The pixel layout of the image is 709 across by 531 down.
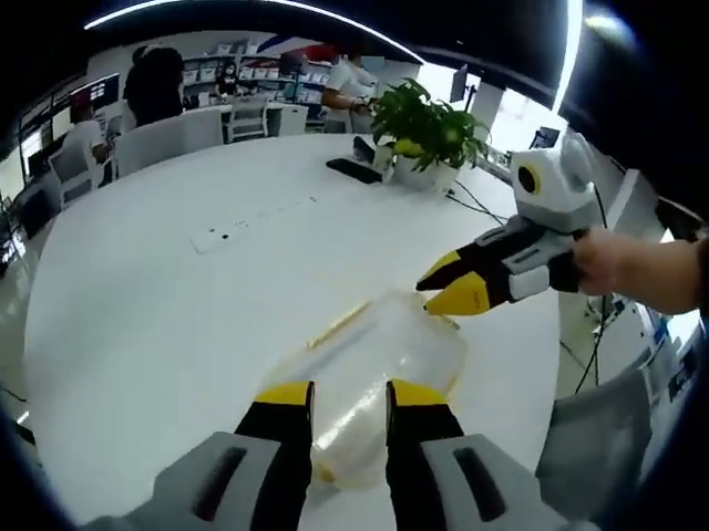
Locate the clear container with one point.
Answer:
(371, 382)

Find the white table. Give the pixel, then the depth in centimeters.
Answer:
(166,321), 21.3 centimeters

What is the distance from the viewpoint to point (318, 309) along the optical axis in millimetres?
281

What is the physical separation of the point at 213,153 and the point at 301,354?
30.34 inches

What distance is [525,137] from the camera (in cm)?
295.2

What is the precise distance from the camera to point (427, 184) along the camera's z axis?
644mm

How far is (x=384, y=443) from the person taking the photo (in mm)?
179

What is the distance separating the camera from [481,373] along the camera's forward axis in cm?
25.3

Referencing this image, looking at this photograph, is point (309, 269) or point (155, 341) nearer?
point (155, 341)

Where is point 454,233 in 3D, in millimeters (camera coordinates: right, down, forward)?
(241, -93, 507)

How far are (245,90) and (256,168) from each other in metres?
4.349

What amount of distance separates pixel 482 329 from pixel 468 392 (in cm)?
11.5

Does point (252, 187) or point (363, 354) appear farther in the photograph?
point (252, 187)

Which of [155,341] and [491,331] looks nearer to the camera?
[155,341]

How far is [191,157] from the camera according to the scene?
0.591 m

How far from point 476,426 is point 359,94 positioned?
162.9 cm

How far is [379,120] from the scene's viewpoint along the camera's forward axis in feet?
1.926

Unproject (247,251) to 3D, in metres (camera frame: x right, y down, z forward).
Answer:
(-0.156, -0.033, 0.326)

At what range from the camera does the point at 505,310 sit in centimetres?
35.2
